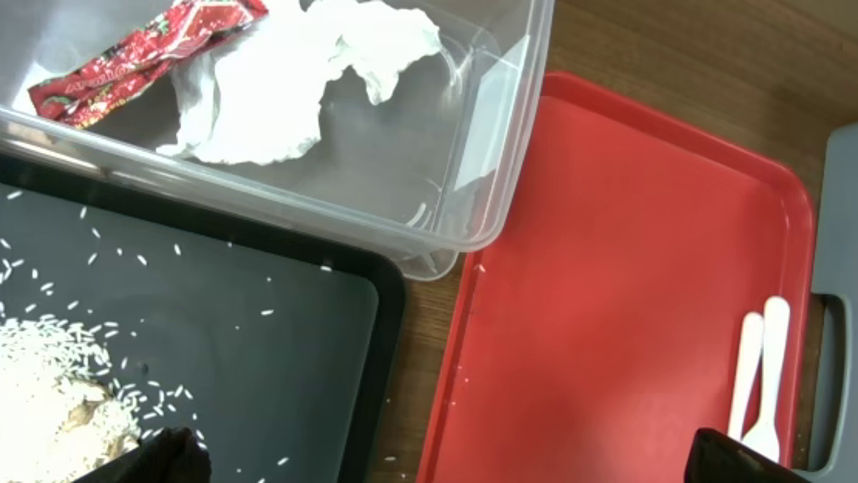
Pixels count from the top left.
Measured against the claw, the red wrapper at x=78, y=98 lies left.
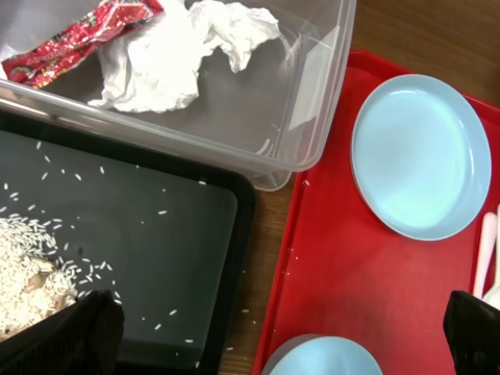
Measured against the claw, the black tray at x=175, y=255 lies left.
